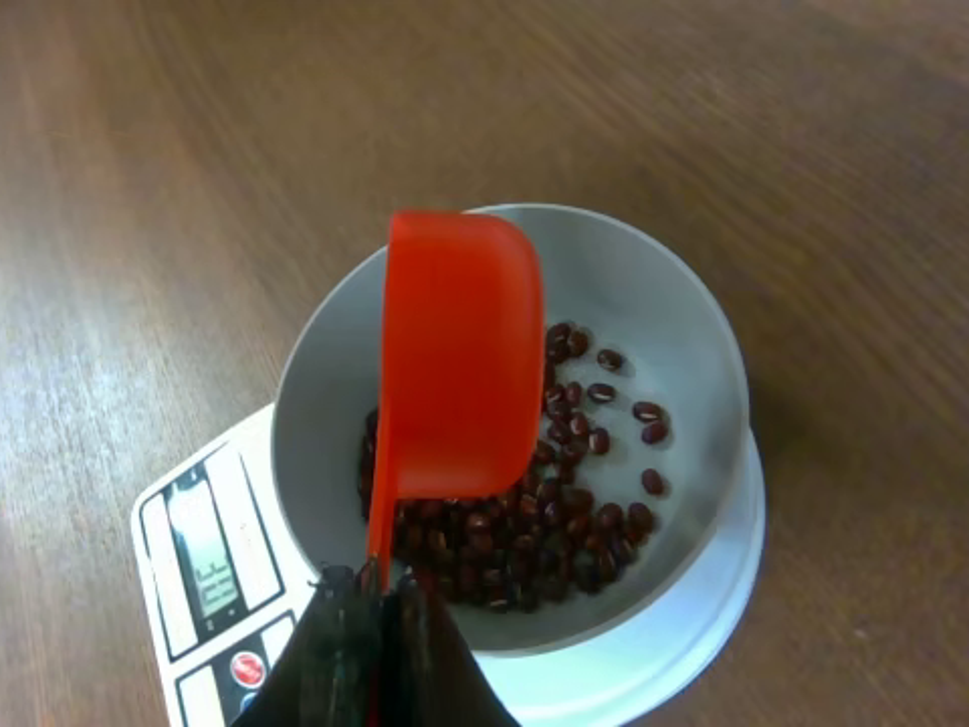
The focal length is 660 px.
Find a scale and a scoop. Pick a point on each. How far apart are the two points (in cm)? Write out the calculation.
Scale: pixel (225, 574), depth ≈ 24.4 cm
Scoop: pixel (463, 354), depth ≈ 10.7 cm
Difference in the image plane ≈ 10.9 cm
Depth difference = 24.4 - 10.7 = 13.7 cm
Distance = sqrt(difference in the image plane^2 + depth difference^2) = sqrt(10.9^2 + 13.7^2) = 17.5 cm
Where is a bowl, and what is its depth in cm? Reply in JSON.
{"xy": [624, 289], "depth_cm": 18.4}
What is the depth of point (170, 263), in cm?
36.1
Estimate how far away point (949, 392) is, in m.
0.20
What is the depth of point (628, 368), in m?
0.20
